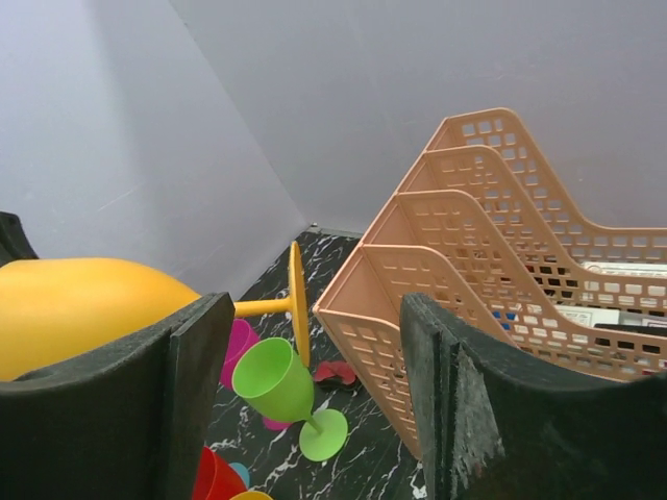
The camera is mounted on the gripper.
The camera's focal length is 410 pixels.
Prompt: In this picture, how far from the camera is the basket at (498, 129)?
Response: Roughly 49.1 cm.

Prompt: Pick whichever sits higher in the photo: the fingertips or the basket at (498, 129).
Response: In the photo, the basket at (498, 129) appears higher than the fingertips.

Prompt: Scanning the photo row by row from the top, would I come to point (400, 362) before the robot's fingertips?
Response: No.

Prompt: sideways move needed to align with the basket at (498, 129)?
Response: 21.2 cm to the right or so.

